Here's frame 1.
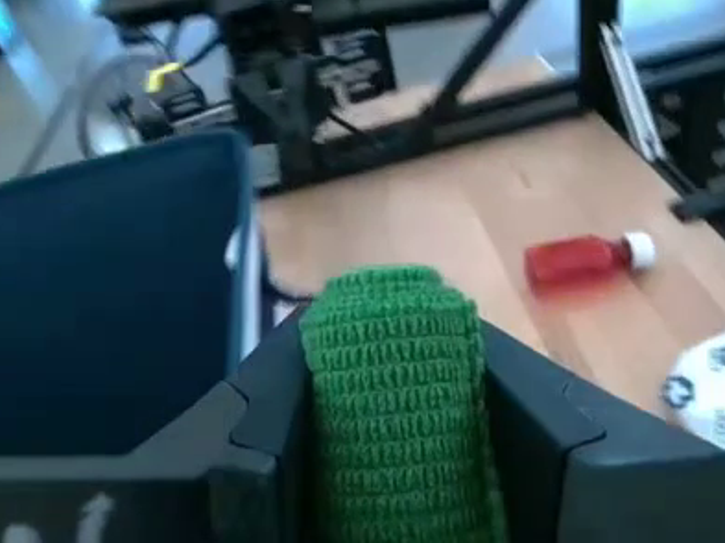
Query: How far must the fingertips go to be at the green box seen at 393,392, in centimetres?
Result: 3.2 cm
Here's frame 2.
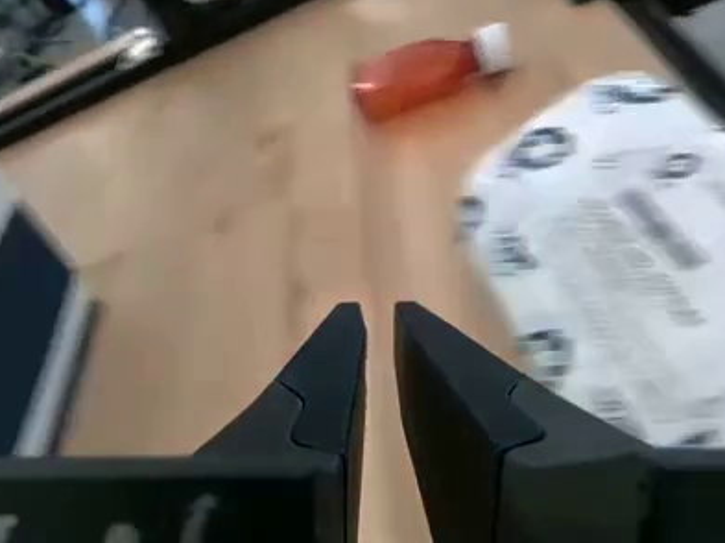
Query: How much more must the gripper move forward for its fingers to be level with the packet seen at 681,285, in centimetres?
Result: 7.9 cm
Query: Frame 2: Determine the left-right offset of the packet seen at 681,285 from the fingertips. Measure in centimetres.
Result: Right by 10.9 cm
